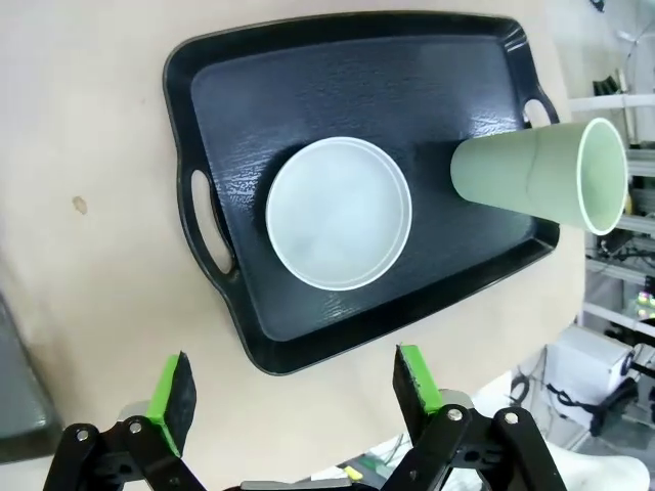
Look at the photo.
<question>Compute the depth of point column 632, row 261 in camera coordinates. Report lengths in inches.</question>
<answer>About 60.9 inches.</answer>
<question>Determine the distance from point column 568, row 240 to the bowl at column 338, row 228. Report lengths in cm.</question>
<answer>~37.6 centimetres</answer>
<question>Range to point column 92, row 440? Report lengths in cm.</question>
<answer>Roughly 8.3 centimetres.</answer>
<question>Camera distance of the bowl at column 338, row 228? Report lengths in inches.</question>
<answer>The bowl at column 338, row 228 sits about 11.7 inches away.</answer>
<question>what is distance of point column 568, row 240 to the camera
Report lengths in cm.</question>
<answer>That's 45.2 centimetres.</answer>
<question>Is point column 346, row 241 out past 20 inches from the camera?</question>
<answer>no</answer>
